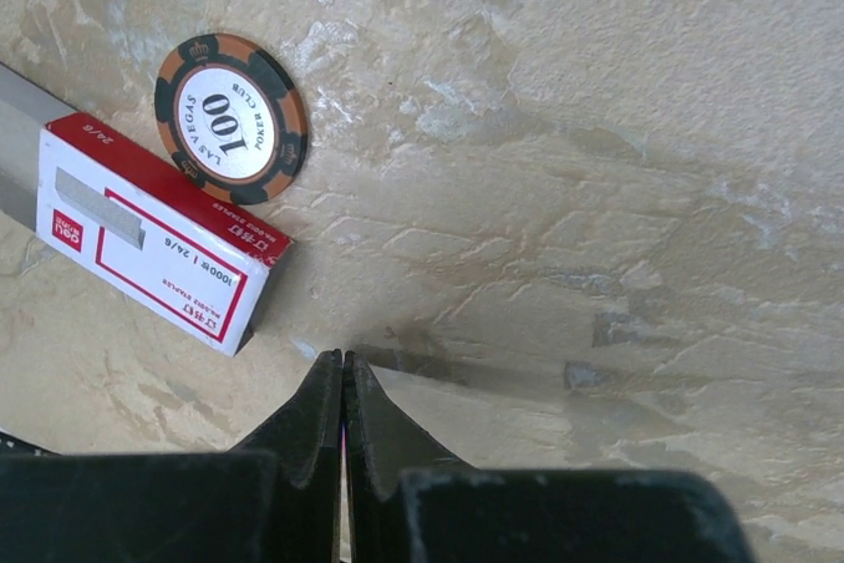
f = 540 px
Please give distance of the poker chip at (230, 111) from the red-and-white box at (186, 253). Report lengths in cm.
About 3.7 cm
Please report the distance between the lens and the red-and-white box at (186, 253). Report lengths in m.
About 0.137 m
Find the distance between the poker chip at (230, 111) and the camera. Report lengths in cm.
About 12.5 cm
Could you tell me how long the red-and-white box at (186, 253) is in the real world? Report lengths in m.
About 0.067 m
